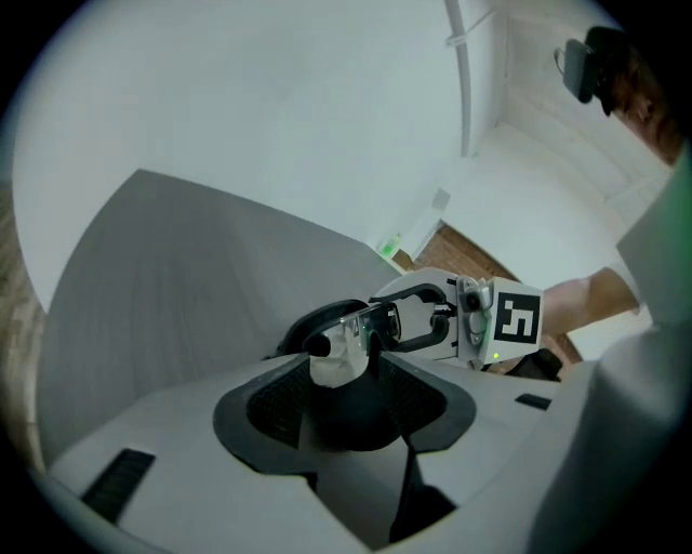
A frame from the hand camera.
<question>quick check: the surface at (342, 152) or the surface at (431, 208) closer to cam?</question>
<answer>The surface at (342, 152).</answer>
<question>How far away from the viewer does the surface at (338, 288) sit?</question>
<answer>13.3 in.</answer>
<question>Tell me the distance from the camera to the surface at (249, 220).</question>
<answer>13.3 in.</answer>
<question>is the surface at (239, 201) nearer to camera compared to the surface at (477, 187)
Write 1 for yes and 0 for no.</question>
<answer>1</answer>
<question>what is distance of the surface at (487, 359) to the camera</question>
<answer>5.1 in.</answer>
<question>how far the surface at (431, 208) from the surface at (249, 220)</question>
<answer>67.8 in.</answer>
